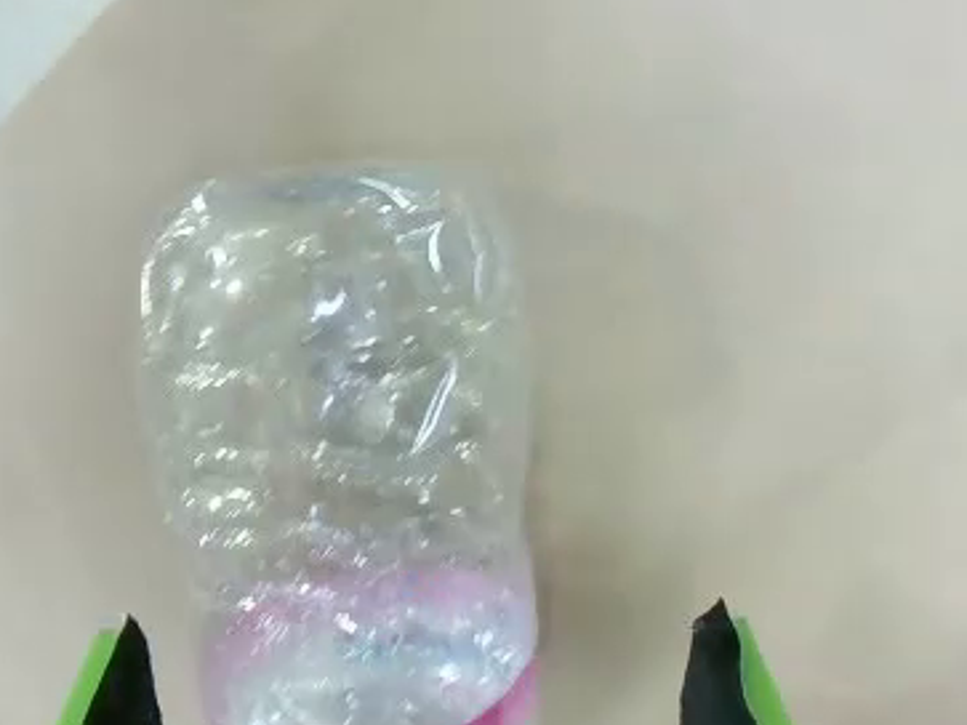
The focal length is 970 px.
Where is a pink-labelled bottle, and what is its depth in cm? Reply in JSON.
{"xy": [350, 566], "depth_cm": 13.0}
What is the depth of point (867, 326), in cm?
15.3
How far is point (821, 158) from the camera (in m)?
0.144
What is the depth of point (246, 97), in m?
0.153
